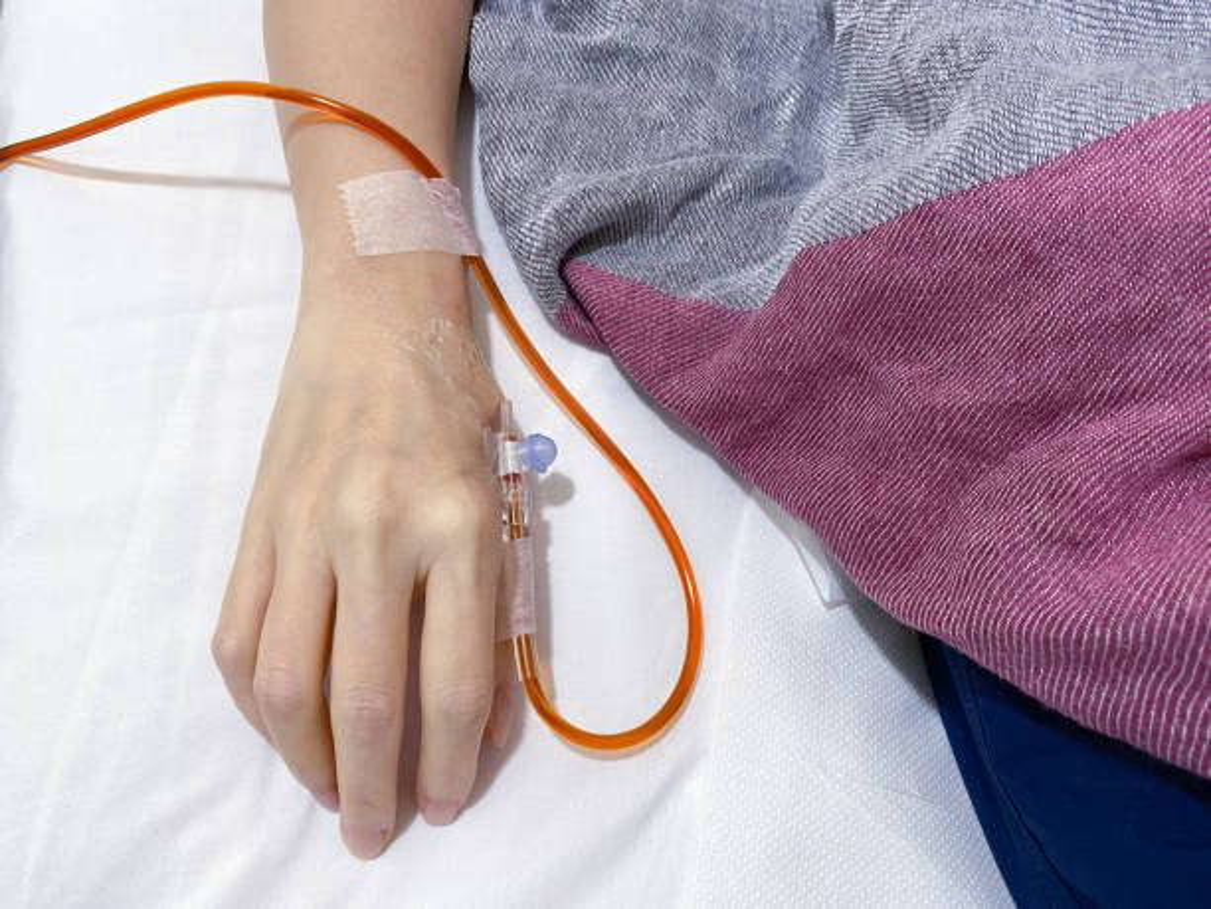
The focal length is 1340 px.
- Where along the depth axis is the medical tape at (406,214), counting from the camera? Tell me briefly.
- The depth of the medical tape at (406,214) is 16.4 inches.
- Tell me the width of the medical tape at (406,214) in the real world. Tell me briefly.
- In reality, the medical tape at (406,214) is 1.0 inches wide.
